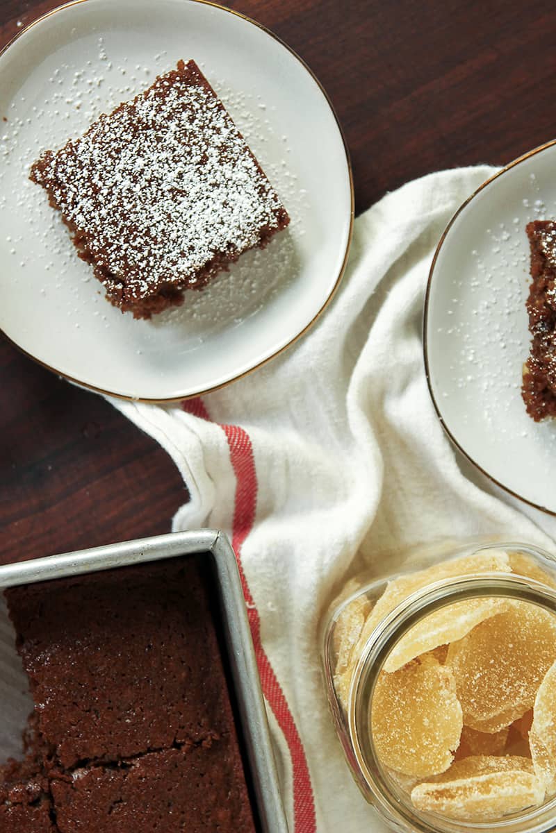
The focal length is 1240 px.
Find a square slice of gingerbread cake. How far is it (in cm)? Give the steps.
Position in the image: (161, 193)
Endpoints: (105, 293), (216, 96)
Span in the image = √((216 − 105)² + (293 − 96)²) = 226 px
Physical span ≈ 8.3 cm
Distance from the camera = focal length × physical span ÷ span in the image = 1240 × 8.3 ÷ 226 = 45.5 cm
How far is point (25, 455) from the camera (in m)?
0.47
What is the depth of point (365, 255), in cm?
46.6
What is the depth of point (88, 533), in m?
0.47
